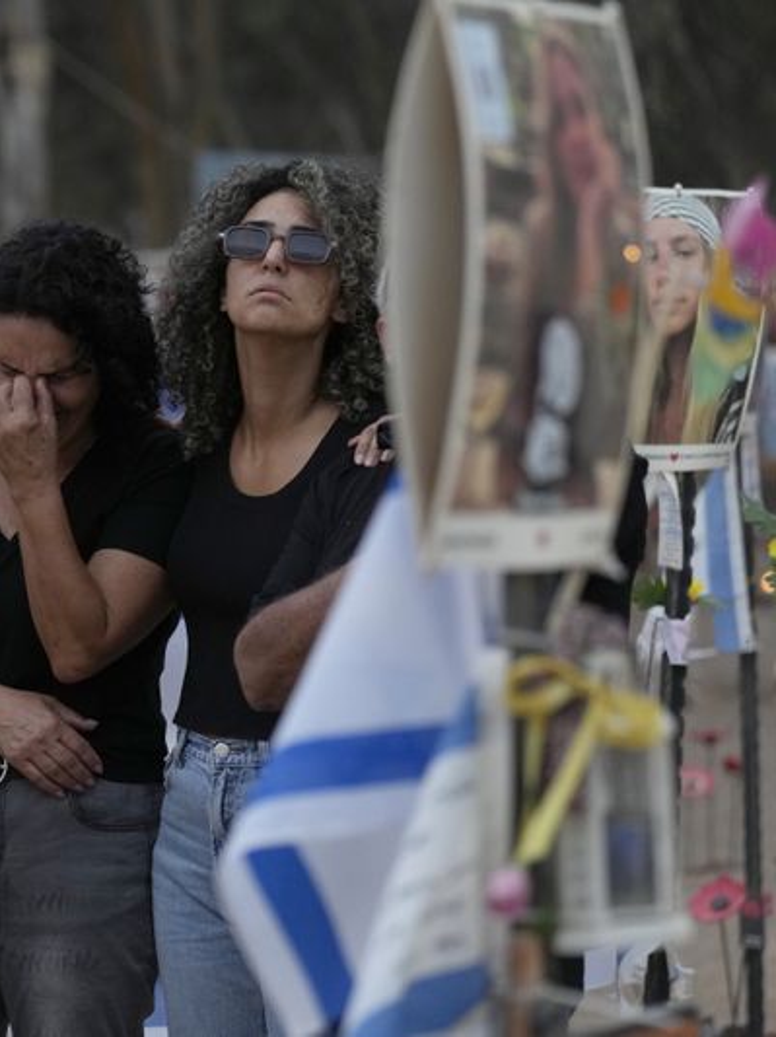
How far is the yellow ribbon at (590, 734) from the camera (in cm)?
427.3
